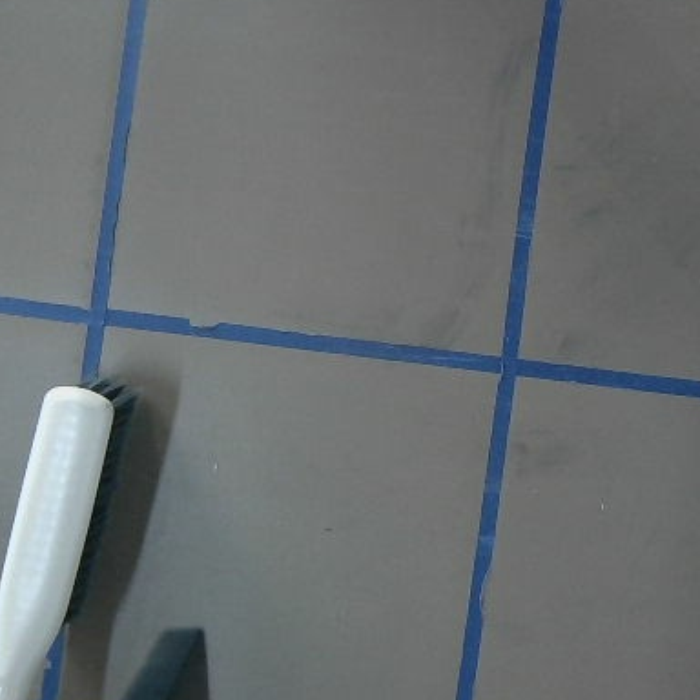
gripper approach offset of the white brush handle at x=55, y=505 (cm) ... 27.9
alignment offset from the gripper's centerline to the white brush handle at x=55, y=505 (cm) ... left by 19.3, then down by 5.6
